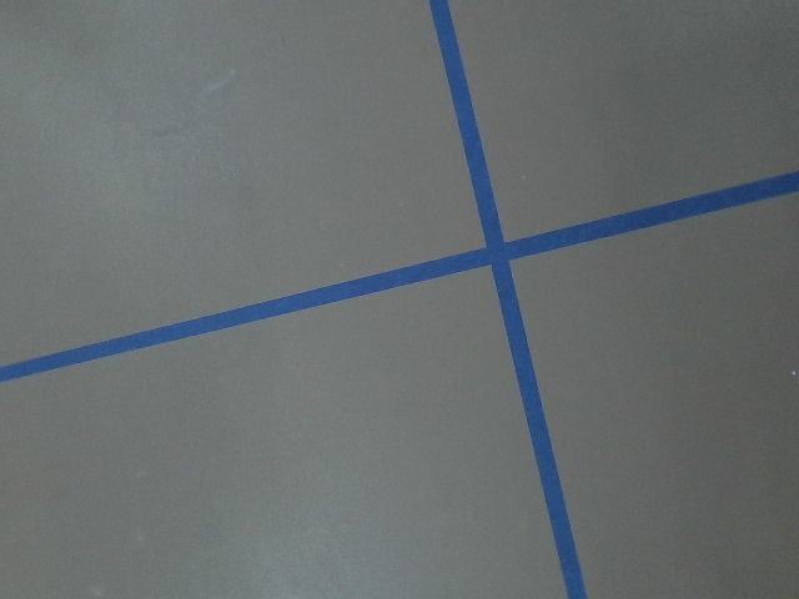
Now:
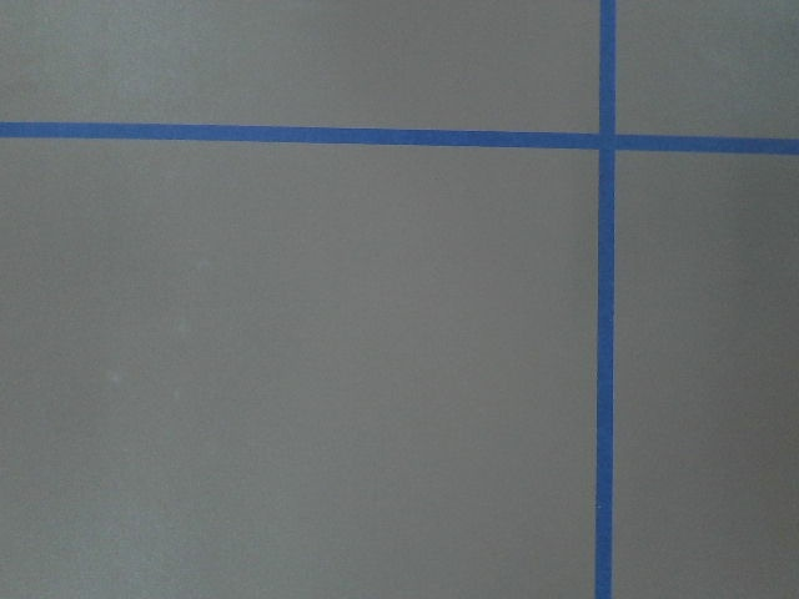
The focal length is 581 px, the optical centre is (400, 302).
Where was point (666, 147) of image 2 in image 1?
[566, 242]
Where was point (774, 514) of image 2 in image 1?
out of view
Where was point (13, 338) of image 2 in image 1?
[11, 570]
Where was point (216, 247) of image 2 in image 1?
[149, 454]
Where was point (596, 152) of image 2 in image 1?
[489, 268]
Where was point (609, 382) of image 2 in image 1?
[567, 516]
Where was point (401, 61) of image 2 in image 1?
[267, 227]
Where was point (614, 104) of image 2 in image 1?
[496, 209]
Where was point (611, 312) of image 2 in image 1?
[549, 439]
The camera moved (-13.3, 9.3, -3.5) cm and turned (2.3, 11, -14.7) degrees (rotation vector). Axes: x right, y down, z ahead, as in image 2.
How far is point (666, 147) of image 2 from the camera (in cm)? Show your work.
Same point in image 1: (566, 242)
Lens distortion: small
Without the rotation = (566, 242) rotated by (-2.3, -11, 14.7) degrees = (458, 295)
Parallax in x = 458 - 666 = -208 px
Pixels from centre = 458 - 400 = 58 px
Depth = (focal length × move right - pixels from centre × move ahead) / parallax = (581 × (-13.3) - 58 × (-3.5)) / (-208) = (-7727.3 - (-203)) / (-208) = -7524.3 / (-208) = 36.2 cm
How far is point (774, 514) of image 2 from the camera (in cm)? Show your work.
Same point in image 1: out of view, so can't triangulate
Depth ≈ 35.4 cm
